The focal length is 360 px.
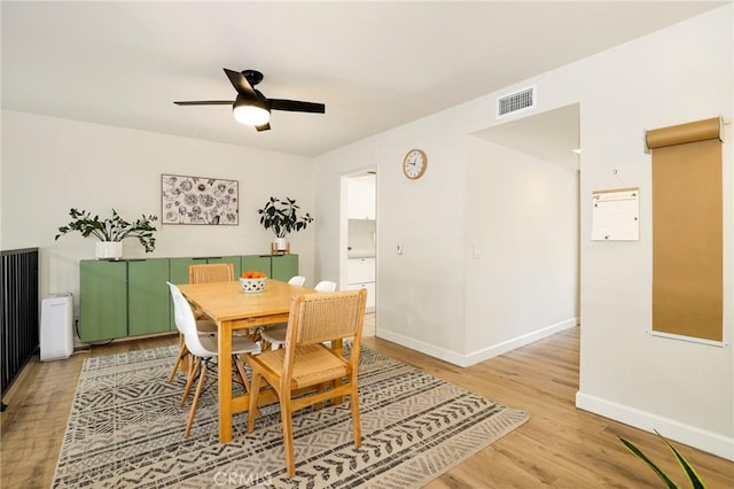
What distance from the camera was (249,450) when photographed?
2.10 m

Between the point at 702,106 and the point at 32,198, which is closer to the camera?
the point at 702,106

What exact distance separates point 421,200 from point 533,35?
1.87 meters

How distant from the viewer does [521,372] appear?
11.0ft

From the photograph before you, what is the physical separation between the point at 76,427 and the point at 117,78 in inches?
102

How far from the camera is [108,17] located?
2131mm

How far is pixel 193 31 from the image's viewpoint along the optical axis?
7.43 feet

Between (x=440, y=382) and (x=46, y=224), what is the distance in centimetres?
441

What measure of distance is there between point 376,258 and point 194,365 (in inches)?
98.2

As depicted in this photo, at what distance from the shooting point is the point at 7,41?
2385 millimetres

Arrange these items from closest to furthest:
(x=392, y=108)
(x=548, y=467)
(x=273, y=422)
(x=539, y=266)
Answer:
(x=548, y=467), (x=273, y=422), (x=392, y=108), (x=539, y=266)

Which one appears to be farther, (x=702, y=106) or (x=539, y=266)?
(x=539, y=266)

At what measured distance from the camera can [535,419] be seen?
97.8 inches

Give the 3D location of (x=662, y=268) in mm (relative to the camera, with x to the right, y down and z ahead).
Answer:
(1845, 147, 2268)

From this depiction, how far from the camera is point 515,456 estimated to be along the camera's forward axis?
2078mm

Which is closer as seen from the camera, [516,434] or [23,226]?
[516,434]

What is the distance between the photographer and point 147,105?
3525 millimetres

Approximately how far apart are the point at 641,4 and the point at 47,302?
17.6 feet

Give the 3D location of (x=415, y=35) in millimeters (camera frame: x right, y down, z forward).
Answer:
(311, -1337, 2318)

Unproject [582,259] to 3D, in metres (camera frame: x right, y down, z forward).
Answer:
(1.57, 0.11, 2.65)

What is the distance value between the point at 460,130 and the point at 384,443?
2.76 metres

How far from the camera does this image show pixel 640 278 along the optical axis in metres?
2.38

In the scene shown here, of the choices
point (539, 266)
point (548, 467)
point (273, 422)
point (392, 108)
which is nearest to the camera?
point (548, 467)
